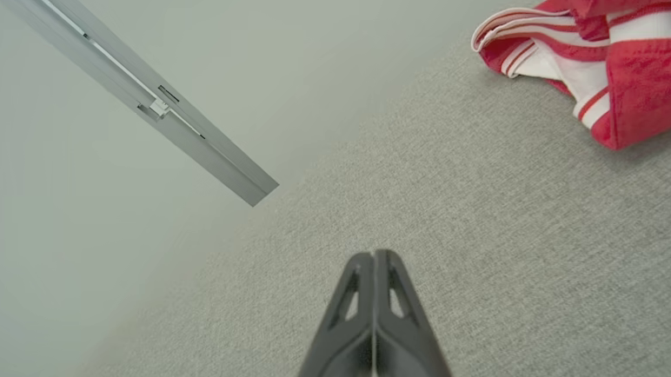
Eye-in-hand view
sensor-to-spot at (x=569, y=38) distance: 236 mm.
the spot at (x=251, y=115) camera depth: 748 mm.
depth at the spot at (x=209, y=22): 674 mm.
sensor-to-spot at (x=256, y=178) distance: 809 mm.
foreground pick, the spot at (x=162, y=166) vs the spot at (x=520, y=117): The spot at (x=520, y=117).
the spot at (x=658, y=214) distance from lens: 163 mm.
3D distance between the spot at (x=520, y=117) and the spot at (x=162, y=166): 671 mm.
